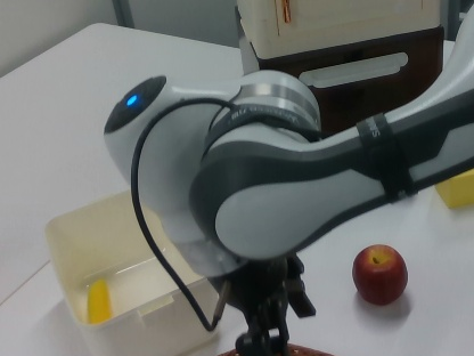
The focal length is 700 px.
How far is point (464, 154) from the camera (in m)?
0.486
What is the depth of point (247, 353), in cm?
64.7
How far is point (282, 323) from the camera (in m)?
0.680
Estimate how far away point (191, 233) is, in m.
0.602
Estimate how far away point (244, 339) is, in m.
0.647
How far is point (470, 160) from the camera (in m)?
0.491
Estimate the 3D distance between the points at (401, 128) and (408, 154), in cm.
2.0
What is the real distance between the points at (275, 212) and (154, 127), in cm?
13.6
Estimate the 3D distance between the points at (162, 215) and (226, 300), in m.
0.120
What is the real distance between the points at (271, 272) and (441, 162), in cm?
23.8
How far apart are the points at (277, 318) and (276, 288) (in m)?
0.041
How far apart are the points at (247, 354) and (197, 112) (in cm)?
24.2
